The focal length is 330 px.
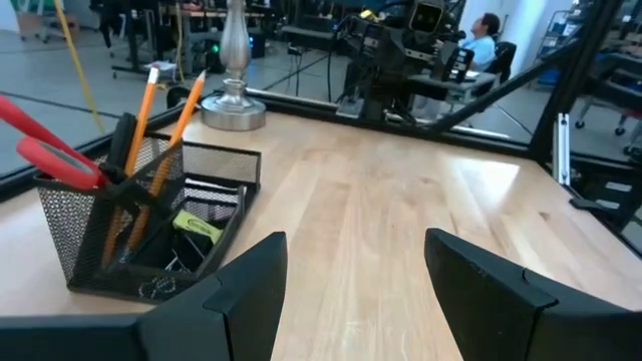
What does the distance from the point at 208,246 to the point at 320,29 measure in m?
1.221

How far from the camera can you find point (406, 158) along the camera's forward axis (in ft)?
1.958

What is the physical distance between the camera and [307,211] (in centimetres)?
40.0

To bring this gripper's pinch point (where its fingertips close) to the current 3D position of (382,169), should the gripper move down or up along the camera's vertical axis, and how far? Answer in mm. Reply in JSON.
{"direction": "up", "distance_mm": 43}

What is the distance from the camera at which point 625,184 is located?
66.8 centimetres

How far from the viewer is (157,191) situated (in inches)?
11.60

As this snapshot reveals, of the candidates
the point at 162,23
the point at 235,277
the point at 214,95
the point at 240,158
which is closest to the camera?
the point at 235,277

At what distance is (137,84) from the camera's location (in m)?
3.508

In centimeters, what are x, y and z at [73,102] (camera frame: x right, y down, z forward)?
(-215.1, -70.1, 276.2)

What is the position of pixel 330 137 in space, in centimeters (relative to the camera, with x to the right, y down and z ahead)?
(1.3, -9.1, 63.9)

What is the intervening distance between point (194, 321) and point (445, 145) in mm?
709

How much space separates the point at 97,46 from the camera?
459.3 centimetres

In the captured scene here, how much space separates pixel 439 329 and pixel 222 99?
54.0cm

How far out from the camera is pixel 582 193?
0.695 m

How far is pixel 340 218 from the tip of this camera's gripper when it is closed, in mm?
287

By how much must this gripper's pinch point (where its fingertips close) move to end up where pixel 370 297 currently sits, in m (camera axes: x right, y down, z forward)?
(0.032, 0.082, 0.179)

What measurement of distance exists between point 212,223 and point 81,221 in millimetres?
126

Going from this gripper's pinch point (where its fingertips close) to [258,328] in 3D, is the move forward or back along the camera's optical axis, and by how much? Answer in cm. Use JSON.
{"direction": "back", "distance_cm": 3.5}

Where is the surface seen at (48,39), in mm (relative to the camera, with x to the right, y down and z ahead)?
(-3966, -2086, 4634)

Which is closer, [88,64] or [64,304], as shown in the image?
[64,304]

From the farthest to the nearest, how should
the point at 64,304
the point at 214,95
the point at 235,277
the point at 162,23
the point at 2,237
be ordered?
the point at 162,23 → the point at 214,95 → the point at 2,237 → the point at 64,304 → the point at 235,277

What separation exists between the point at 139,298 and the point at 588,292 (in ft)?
1.412

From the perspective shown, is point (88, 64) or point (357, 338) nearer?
point (357, 338)

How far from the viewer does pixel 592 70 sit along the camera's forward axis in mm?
622

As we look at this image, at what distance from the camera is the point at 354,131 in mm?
691

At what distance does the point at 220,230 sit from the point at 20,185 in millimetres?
235

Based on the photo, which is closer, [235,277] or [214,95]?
[235,277]
